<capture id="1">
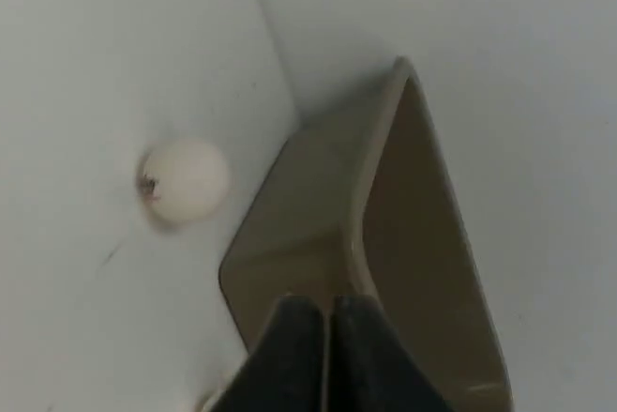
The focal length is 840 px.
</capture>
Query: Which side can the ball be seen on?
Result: left
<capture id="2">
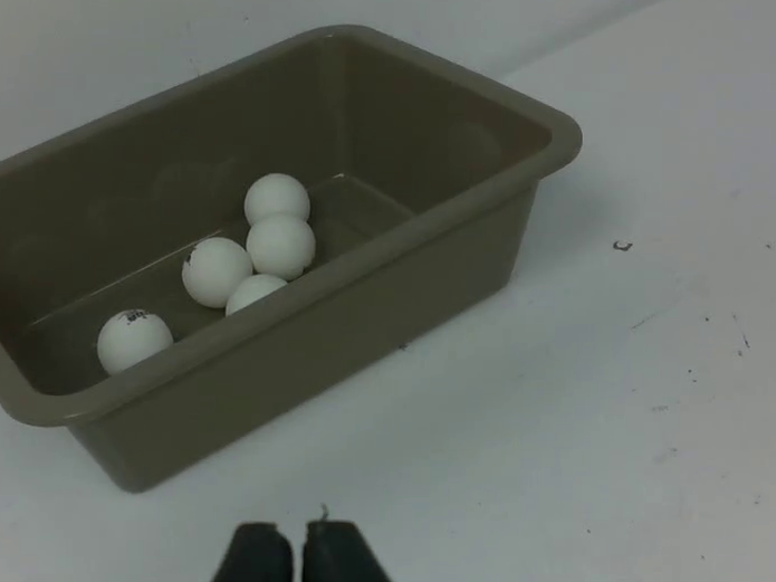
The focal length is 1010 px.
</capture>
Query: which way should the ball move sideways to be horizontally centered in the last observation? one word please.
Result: right
